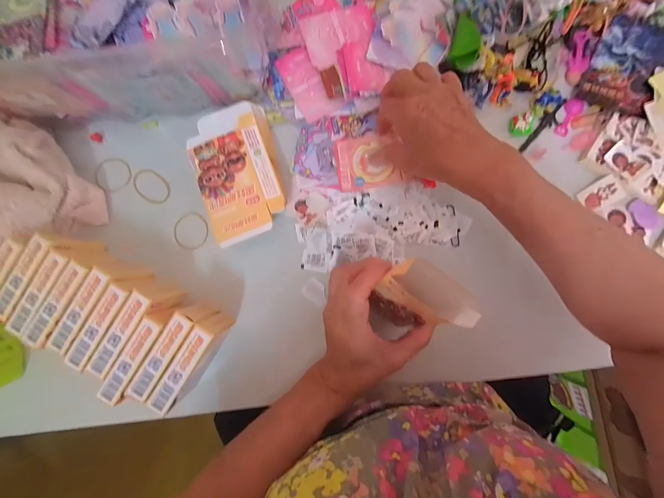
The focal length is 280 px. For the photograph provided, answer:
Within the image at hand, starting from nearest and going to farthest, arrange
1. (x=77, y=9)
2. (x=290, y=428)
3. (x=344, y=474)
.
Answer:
(x=344, y=474), (x=290, y=428), (x=77, y=9)

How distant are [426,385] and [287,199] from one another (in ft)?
0.850

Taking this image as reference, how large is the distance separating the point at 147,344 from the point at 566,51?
55.1 cm

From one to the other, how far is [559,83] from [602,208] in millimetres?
154

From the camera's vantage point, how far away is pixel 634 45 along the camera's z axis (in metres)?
0.315

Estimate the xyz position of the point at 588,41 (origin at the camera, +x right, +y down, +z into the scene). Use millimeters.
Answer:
(294, -237, 326)

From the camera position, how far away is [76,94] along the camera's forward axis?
0.301 m

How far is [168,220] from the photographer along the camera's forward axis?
0.339 meters

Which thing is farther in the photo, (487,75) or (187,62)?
(487,75)

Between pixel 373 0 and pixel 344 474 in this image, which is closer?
pixel 344 474

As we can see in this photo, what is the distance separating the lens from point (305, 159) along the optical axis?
0.338 metres

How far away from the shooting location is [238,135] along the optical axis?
0.311 metres

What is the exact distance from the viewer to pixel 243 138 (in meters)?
0.311

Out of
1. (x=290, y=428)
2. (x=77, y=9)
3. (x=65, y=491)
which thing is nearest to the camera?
(x=290, y=428)

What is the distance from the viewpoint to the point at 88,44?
285 mm

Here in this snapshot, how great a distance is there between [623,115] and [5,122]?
666 millimetres

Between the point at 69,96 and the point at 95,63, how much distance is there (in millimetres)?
58

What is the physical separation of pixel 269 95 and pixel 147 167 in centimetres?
17.1

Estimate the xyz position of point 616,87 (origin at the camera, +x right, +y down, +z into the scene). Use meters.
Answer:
(0.317, -0.179, 0.317)

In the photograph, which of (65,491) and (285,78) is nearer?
(285,78)

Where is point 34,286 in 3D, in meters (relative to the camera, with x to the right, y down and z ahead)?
(-0.285, 0.036, 0.273)

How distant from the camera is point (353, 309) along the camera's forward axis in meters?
0.238

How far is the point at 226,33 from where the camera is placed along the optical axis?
311mm
